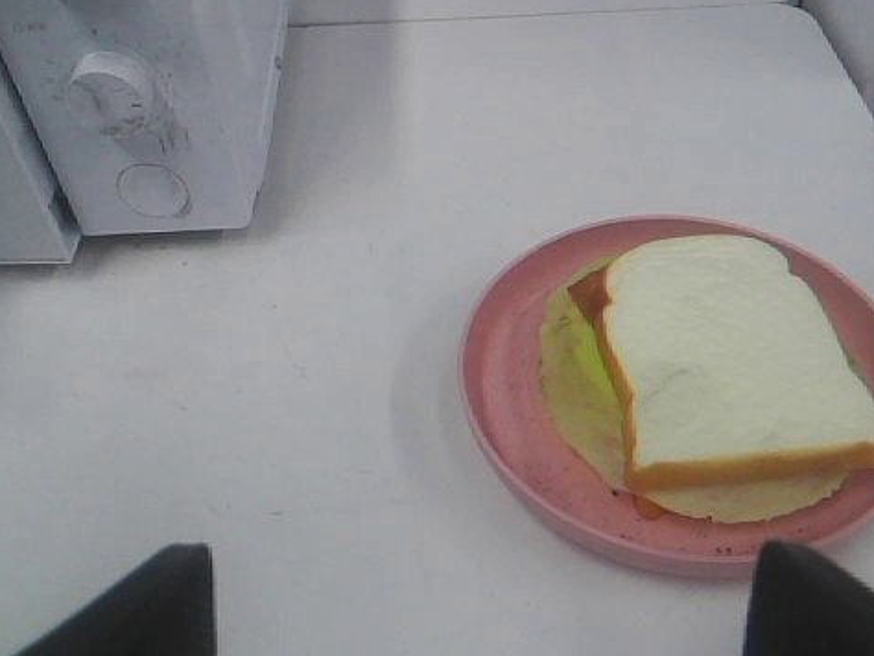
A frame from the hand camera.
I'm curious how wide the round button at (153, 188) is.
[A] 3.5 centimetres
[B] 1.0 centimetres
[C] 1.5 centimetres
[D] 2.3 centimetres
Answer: [A]
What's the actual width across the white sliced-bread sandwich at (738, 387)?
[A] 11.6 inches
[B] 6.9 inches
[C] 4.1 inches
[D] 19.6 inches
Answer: [C]
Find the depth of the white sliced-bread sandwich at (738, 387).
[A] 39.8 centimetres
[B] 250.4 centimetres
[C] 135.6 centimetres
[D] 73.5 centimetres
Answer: [A]
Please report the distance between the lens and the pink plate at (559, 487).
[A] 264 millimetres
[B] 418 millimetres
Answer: [B]
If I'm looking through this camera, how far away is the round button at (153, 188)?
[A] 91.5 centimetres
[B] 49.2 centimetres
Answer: [B]
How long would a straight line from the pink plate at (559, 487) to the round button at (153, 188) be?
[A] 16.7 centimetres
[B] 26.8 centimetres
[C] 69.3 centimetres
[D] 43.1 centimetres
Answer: [B]
